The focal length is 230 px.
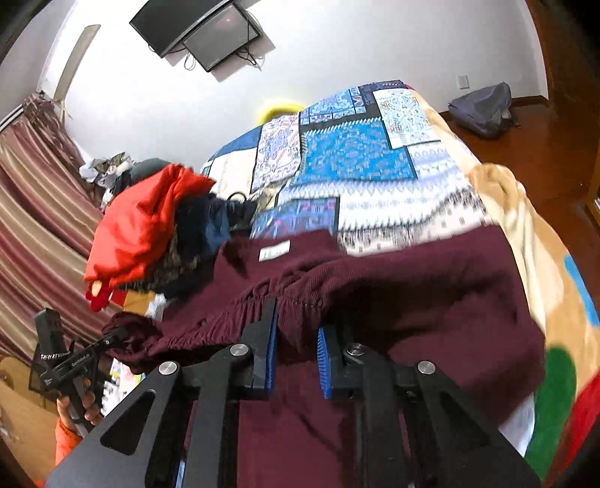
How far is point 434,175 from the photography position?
33.7cm

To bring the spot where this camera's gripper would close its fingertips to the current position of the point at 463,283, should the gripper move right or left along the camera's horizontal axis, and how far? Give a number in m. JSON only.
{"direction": "right", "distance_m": 0.125}

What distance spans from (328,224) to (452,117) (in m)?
1.41

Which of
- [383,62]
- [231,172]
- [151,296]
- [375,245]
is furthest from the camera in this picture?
[383,62]

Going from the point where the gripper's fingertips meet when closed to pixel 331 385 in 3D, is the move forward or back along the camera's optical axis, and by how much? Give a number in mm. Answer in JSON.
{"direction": "back", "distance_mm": 66}

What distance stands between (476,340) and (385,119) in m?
0.55

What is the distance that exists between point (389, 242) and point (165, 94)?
5.457 feet

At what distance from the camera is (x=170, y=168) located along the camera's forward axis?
40.2 cm

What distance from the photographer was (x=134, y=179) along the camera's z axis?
1342 millimetres

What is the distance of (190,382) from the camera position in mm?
63

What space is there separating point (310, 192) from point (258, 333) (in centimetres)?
34.9

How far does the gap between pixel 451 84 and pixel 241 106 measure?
4.476ft

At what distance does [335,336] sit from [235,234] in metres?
0.37

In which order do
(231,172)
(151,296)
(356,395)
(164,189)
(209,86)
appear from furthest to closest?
(209,86)
(151,296)
(231,172)
(164,189)
(356,395)

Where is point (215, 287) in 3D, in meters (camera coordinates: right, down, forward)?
(-0.125, 0.063, 0.356)

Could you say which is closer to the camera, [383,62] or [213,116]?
[383,62]

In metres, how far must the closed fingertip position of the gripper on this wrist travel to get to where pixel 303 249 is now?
0.20

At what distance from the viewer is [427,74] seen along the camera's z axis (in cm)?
91.2

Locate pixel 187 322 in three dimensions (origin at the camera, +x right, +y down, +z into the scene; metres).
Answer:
(-0.188, 0.132, 0.369)

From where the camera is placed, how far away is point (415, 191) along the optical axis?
33.2cm

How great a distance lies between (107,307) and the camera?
102.2 centimetres

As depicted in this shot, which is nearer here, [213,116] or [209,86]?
[209,86]

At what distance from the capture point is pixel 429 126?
1.354 feet

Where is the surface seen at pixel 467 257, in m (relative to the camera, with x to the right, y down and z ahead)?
(0.132, 0.007, 0.139)

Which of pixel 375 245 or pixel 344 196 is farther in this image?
pixel 344 196

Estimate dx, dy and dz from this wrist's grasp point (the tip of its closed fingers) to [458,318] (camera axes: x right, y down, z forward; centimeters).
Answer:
(12.3, 1.6, 0.5)

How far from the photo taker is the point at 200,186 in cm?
41.9
